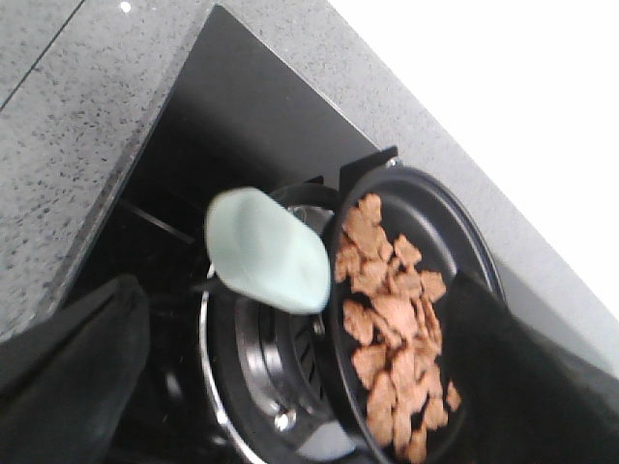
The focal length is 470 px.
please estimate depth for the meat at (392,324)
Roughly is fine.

243 millimetres

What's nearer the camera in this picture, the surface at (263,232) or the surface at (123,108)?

The surface at (263,232)

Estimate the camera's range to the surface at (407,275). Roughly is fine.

269 millimetres

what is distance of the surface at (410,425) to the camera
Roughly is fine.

234 millimetres

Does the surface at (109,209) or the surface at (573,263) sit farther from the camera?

The surface at (573,263)

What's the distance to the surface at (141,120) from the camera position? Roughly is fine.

268 millimetres

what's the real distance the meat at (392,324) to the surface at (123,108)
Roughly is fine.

185 millimetres

